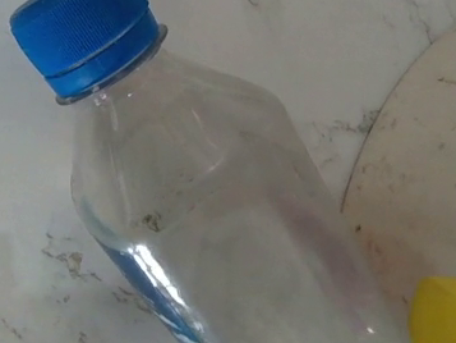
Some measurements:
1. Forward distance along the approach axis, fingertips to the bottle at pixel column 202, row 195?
2.6 cm.
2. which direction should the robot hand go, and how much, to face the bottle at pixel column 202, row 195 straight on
0.9 cm right, 0.6 cm up.
